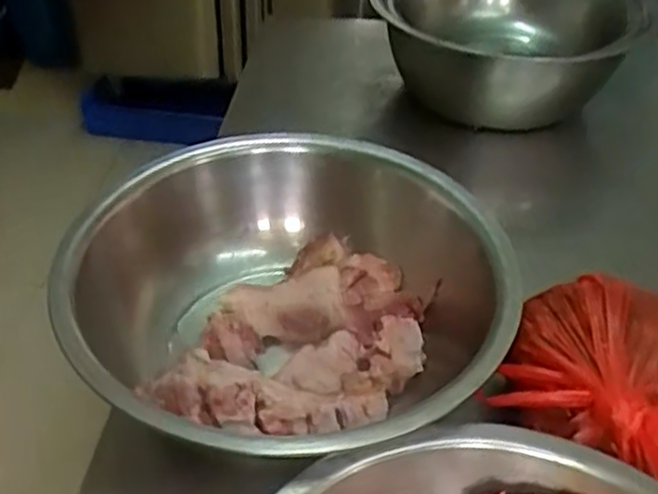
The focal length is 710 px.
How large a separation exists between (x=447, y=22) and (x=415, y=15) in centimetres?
5.8

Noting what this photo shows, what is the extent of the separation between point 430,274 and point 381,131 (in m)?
0.41

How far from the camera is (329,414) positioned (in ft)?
2.02

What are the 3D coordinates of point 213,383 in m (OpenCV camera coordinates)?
(-0.096, 0.114, 0.578)

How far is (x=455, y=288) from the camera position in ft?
2.50

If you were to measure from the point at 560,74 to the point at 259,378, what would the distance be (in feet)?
2.46

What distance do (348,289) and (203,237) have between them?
6.66 inches

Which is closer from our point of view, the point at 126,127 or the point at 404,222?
the point at 404,222

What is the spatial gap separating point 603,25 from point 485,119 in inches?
11.91

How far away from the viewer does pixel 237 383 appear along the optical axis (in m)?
0.58

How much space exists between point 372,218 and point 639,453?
35.4 cm

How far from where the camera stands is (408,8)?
1.24m

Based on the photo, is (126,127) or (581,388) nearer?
(581,388)

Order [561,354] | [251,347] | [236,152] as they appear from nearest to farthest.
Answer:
1. [561,354]
2. [251,347]
3. [236,152]

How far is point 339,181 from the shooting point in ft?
2.55

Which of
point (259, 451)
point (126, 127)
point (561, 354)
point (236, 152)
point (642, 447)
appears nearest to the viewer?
point (259, 451)

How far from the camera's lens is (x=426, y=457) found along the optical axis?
1.762 ft

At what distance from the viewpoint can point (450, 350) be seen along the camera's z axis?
0.78 m

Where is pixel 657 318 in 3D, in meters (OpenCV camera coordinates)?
(0.278, 0.062, 0.618)

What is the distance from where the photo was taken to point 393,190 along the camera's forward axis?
0.76 metres

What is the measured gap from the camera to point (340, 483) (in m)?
0.51

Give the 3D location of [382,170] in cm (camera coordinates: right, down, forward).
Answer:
(5.6, -8.0, 75.2)
